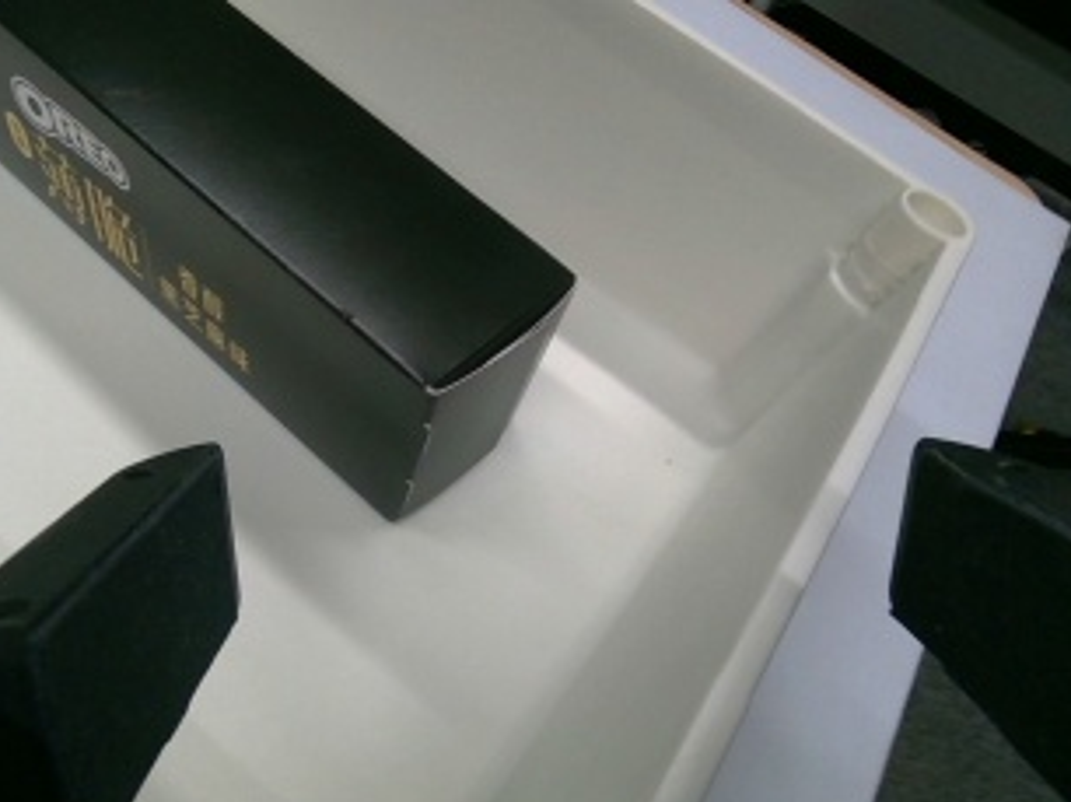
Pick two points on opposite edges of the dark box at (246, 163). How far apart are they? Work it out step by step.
Physical size ≈ 6.9 cm
Opposite edges: (136, 285), (322, 80)
Apparent size = sqrt((322 - 136)^2 + (285 - 80)^2) = 277 px
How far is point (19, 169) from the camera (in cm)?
20.1
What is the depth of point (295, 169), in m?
0.158
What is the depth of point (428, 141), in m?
0.252
